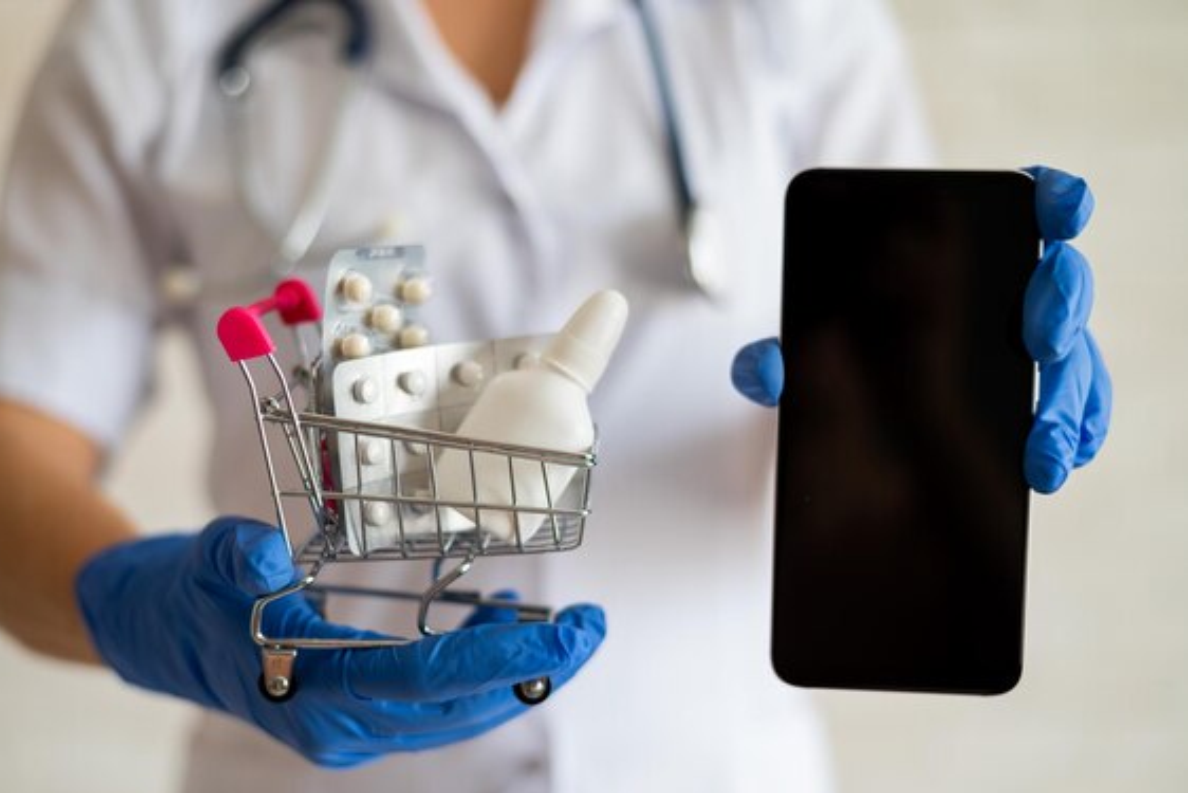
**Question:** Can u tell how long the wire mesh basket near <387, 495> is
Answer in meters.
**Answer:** 0.13 meters

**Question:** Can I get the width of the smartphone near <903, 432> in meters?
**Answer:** 0.08 meters

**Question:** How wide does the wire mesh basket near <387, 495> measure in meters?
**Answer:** 0.09 meters

